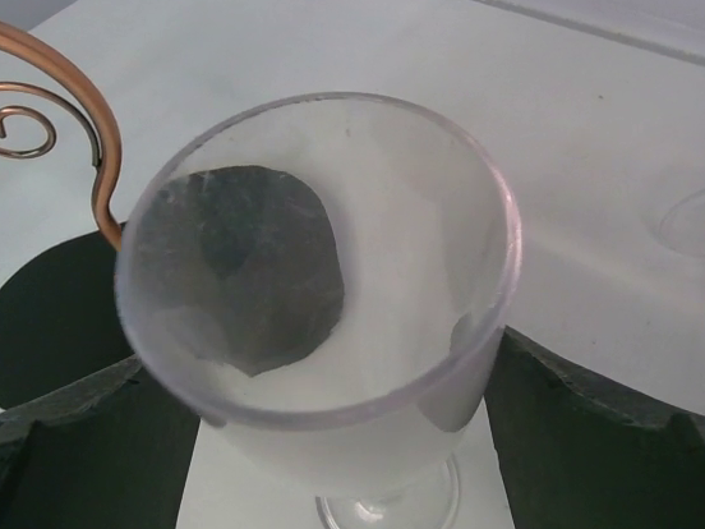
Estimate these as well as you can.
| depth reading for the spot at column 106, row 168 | 0.21 m |
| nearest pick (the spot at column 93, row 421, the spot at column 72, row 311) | the spot at column 93, row 421 |
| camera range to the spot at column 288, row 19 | 0.47 m |
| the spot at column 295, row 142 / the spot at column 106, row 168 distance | 0.16 m |
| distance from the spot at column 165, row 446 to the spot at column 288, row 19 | 0.45 m |
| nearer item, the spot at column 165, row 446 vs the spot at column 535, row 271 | the spot at column 165, row 446 |
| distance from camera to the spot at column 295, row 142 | 0.09 m |
